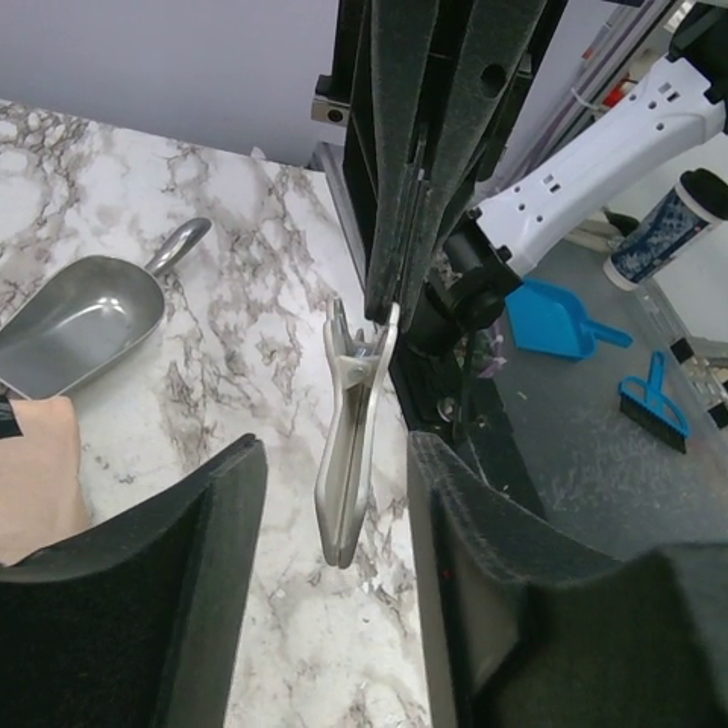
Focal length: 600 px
Operator: Does the grey metal handle appear somewhere other than left of the photo's centre?
Robot: No.
Operator: I want a half-size crop that excludes the grey metal handle. Which half do I discard, left or right?
Robot: Left.
